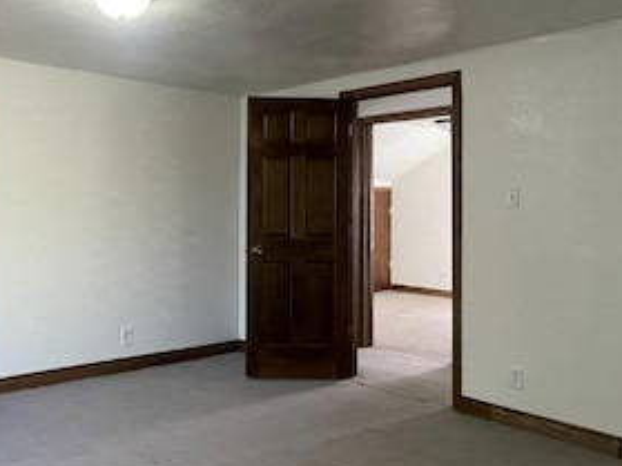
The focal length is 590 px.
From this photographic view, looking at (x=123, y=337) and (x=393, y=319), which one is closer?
(x=123, y=337)

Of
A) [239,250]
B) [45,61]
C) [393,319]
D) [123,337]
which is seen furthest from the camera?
[393,319]

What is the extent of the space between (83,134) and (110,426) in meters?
2.08

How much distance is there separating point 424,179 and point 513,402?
21.3 feet

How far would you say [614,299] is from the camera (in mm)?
3665

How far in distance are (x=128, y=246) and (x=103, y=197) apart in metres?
0.45

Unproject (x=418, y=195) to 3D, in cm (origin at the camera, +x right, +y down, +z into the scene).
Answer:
(152, -64, 1020)

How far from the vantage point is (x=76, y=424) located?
323 cm

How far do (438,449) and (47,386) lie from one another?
2.45 meters

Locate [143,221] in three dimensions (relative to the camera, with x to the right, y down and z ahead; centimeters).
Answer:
(-135, -9, 458)

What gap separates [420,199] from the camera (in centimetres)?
1016

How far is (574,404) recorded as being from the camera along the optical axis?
3.81m

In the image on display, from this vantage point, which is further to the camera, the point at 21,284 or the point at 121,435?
the point at 21,284

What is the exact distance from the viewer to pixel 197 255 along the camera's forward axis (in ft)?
16.6

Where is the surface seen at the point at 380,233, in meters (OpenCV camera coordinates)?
(0.96, -0.04, 10.31)

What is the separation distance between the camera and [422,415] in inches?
158

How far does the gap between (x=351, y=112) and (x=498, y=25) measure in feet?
4.46

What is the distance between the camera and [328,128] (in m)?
4.68

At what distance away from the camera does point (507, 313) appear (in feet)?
13.2

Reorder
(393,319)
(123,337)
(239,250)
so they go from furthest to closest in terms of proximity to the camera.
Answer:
1. (393,319)
2. (239,250)
3. (123,337)

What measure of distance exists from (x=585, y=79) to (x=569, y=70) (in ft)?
0.32

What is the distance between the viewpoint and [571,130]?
3774 millimetres

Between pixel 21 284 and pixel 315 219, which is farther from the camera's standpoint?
pixel 315 219
